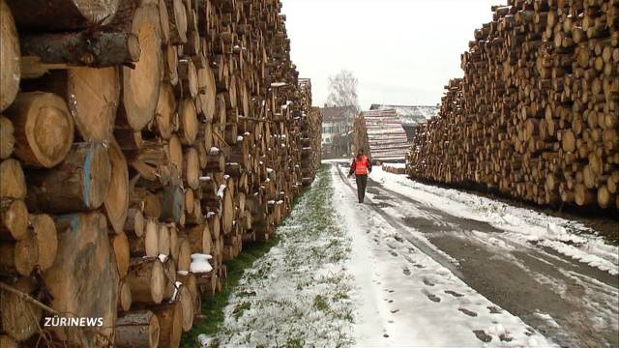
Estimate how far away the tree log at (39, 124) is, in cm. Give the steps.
Edges: (38, 91), (38, 167)
Real span ≈ 31.2 cm
Span in the image = 167 - 91 = 76 px
Focal length ≈ 490 px
Depth = focal length · real span / span in the image = 490 · 31.2 / 76 = 201.2 cm
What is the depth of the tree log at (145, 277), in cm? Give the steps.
Edges: (146, 257), (146, 303)
Real span ≈ 28.8 cm
Span in the image = 303 - 257 = 46 px
Depth = focal length · real span / span in the image = 490 · 28.8 / 46 = 306.8 cm
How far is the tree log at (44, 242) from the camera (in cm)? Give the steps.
Edges: (42, 213), (48, 268)
Real span ≈ 22.8 cm
Span in the image = √((48 - 42)² + (268 - 213)²) = 55 px
Depth = focal length · real span / span in the image = 490 · 22.8 / 55 = 203.1 cm
